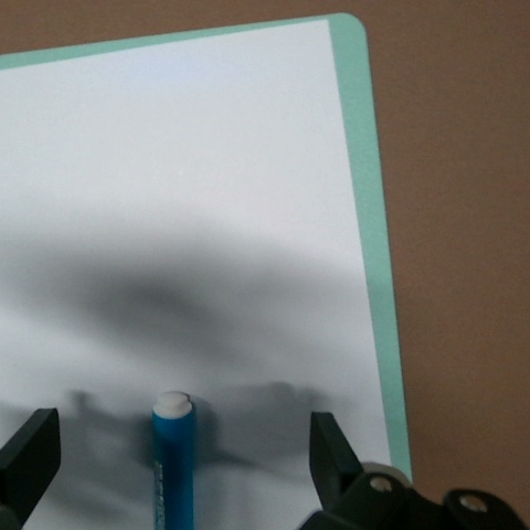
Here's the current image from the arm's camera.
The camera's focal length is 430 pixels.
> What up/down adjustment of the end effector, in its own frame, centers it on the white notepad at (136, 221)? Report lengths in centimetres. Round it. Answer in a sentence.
The up/down move of the end effector in its own frame that lines it up with the white notepad at (136, 221) is 8cm up.
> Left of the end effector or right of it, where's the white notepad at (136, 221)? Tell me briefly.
My answer: left.
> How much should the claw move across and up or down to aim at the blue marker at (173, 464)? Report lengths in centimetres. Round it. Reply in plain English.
1cm left and 2cm down to line up with the blue marker at (173, 464).
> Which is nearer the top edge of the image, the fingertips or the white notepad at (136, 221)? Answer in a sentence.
The white notepad at (136, 221) is nearer the top of the image than the fingertips.
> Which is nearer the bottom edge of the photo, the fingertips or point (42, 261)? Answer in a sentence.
The fingertips are closer to the bottom edge than point (42, 261).
